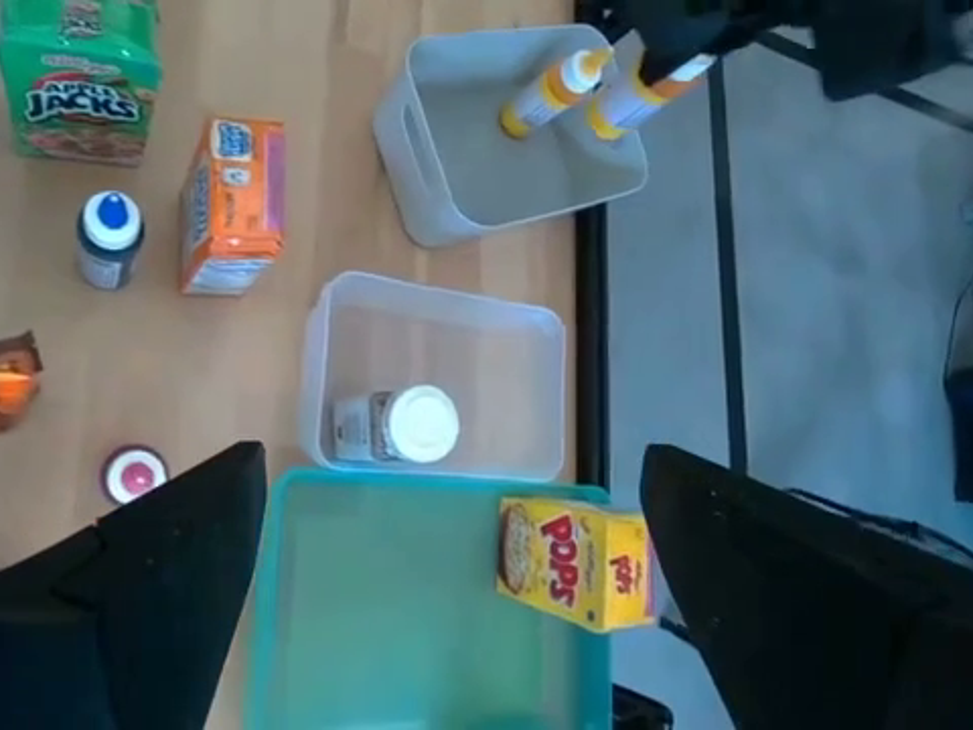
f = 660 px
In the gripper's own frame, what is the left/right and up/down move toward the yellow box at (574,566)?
You'd move 4.1 in right and 8.8 in down.
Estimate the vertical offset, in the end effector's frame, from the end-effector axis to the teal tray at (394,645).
Move the gripper 11.8 in down.
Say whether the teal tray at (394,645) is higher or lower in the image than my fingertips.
In the image, the teal tray at (394,645) appears lower than the fingertips.
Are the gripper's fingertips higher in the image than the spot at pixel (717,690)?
Yes.
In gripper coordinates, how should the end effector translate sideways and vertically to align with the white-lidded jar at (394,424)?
It's 0.5 in left and 4.3 in down.
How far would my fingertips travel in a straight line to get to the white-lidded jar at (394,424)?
The white-lidded jar at (394,424) is 10.5 in away.
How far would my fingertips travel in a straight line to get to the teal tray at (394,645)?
The teal tray at (394,645) is 16.0 in away.
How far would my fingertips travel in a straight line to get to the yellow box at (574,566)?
The yellow box at (574,566) is 14.2 in away.
